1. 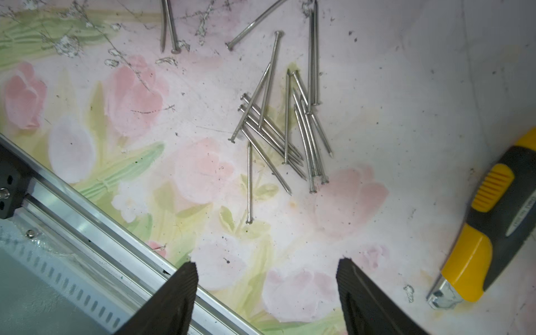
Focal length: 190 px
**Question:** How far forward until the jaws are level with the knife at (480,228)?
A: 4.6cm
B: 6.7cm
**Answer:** A

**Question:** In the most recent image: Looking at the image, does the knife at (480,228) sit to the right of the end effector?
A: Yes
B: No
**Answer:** A

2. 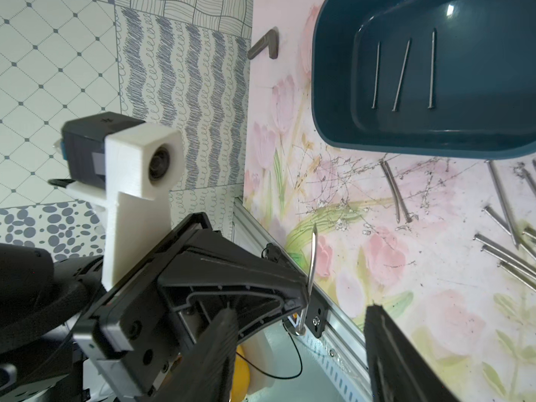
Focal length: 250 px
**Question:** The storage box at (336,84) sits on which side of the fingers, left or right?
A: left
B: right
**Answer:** B

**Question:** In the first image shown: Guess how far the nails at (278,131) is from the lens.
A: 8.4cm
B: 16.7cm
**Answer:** B

